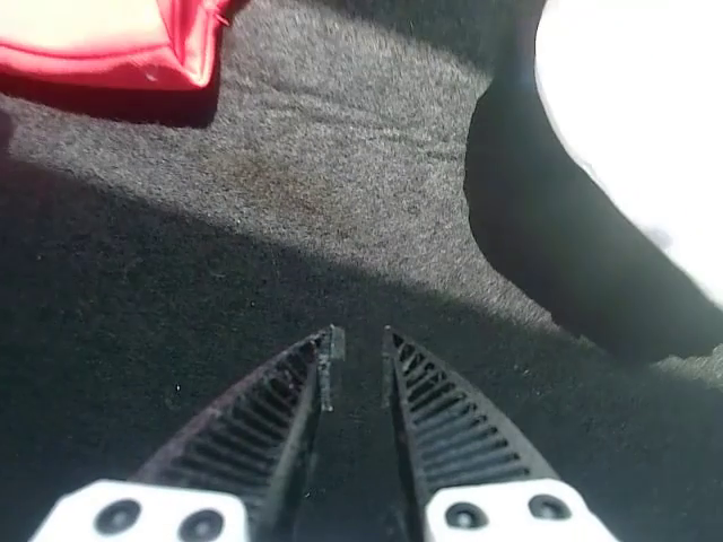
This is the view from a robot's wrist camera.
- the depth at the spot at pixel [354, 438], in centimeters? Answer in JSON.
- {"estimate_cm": 22.8}
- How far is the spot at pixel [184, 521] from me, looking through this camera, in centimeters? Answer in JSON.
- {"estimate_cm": 7.1}
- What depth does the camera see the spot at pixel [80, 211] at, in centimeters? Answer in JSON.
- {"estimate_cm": 21.4}
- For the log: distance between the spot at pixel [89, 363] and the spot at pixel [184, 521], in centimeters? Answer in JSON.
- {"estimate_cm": 16.9}
